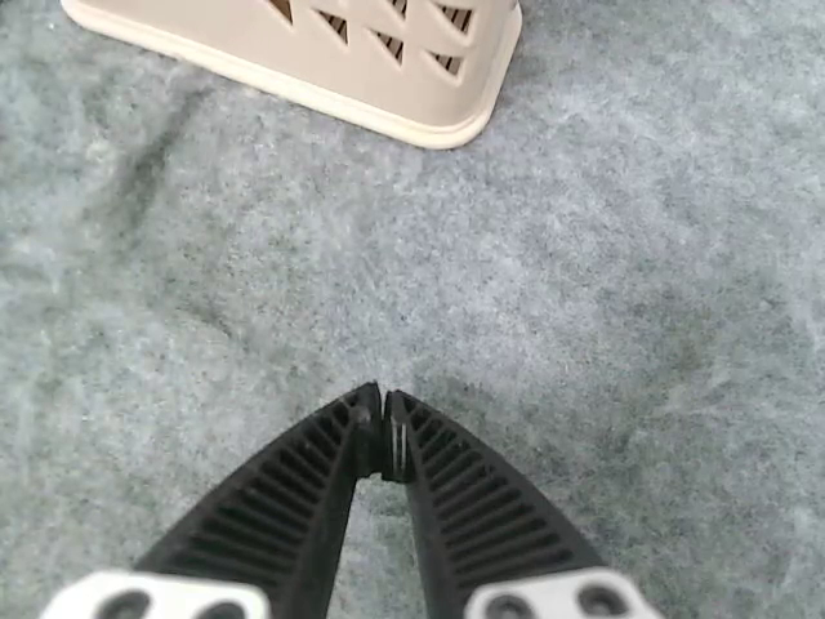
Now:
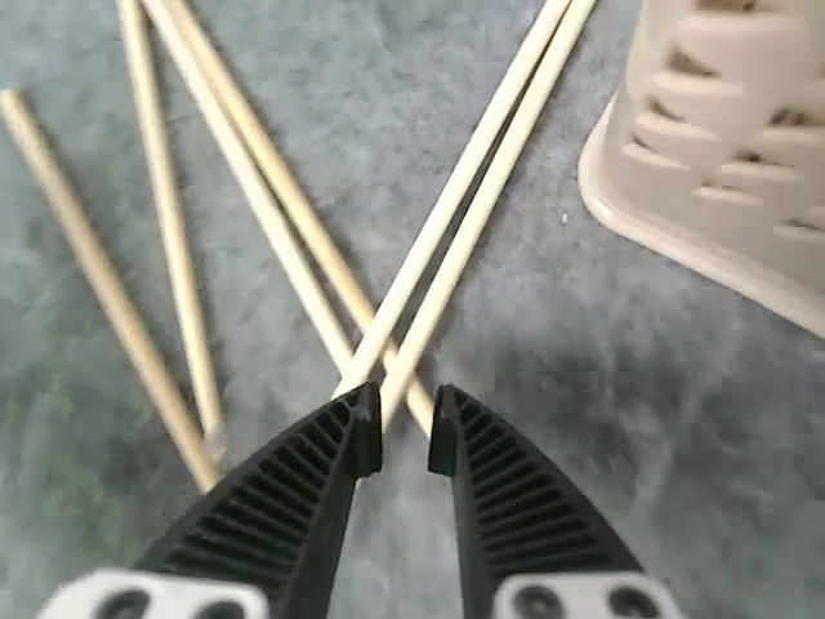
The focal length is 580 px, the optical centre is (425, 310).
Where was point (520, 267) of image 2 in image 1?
[11, 66]
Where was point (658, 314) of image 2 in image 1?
[130, 86]
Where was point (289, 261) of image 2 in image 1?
out of view
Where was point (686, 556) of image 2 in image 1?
[157, 265]
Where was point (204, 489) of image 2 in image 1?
out of view
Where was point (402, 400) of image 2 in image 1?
out of view
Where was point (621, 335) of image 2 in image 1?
[99, 105]
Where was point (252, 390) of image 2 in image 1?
out of view
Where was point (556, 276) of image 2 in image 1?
[42, 69]
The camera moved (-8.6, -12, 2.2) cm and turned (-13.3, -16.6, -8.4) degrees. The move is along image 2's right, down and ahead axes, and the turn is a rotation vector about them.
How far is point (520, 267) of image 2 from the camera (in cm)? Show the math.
Same point in image 1: (11, 66)
Lens distortion: small
With the camera's turn undone = (11, 66) rotated by (13.3, 16.6, 8.4) degrees = (236, -109)
Parallax in y = -109 - 267 = -376 px
Pixels from centre = -109 - 310 = -419 px
Depth = (focal length × move down - pixels from centre × move ahead) / parallax = (580 × (-12) - (-419) × 2.2) / (-376) = (-6960 - (-921.8)) / (-376) = -6038.2 / (-376) = 16.1 cm
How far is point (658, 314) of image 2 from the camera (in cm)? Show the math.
Same point in image 1: (130, 86)
Lens distortion: small
With the camera's turn undone = (130, 86) rotated by (13.3, 16.6, 8.4) degrees = (341, -88)
Parallax in y = -88 - 314 = -402 px
Pixels from centre = -88 - 310 = -398 px
Depth = (focal length × move down - pixels from centre × move ahead) / parallax = (580 × (-12) - (-398) × 2.2) / (-402) = (-6960 - (-875.6)) / (-402) = -6084.4 / (-402) = 15.1 cm
